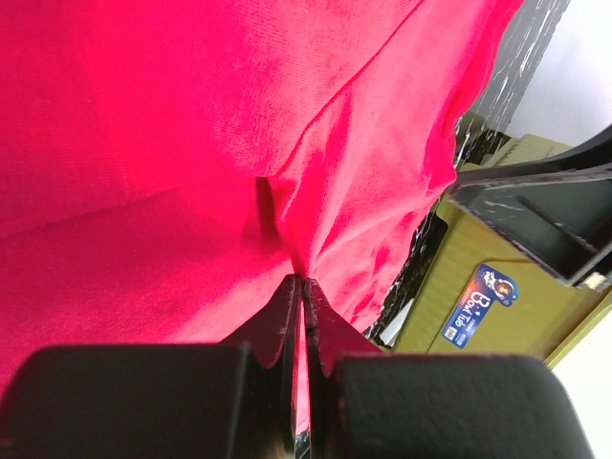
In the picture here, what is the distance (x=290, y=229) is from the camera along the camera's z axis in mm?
140

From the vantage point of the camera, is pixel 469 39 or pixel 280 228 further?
pixel 469 39

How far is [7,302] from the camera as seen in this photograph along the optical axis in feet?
0.255

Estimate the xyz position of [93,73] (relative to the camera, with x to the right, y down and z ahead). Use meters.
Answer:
(-0.040, -0.030, 0.069)

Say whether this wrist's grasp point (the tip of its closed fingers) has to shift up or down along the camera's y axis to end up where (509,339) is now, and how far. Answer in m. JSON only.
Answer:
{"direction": "down", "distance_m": 0.090}

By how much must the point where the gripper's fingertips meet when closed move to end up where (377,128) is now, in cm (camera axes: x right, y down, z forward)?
(3.4, -6.7, 2.2)

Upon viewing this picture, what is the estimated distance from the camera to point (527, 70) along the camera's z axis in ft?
1.341

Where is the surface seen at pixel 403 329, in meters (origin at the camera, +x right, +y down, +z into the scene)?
(0.023, 0.023, 0.088)

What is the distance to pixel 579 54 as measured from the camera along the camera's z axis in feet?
1.506

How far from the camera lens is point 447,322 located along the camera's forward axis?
0.426m

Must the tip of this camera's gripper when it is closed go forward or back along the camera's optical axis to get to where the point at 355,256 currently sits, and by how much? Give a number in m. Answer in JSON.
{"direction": "forward", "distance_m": 0.077}

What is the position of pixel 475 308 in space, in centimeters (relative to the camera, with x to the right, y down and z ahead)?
(17.9, 8.0, 39.3)

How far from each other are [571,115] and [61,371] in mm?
600

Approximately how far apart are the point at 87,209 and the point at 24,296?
2.3 centimetres

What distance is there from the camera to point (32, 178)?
70 millimetres

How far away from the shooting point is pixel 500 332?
383 millimetres

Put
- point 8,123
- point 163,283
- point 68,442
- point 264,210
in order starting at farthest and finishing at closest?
point 264,210 → point 163,283 → point 8,123 → point 68,442

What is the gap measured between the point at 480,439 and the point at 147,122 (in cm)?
8.3

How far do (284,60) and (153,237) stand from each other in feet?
0.200

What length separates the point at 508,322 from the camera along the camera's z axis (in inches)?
14.69

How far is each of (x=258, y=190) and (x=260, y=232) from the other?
0.018 metres

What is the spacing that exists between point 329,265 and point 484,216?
0.332ft

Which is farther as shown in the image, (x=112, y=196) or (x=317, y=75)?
(x=317, y=75)

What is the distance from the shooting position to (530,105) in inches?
19.47

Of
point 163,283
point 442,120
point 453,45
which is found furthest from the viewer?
point 442,120

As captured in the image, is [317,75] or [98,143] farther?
[317,75]

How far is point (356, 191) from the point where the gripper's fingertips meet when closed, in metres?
0.054
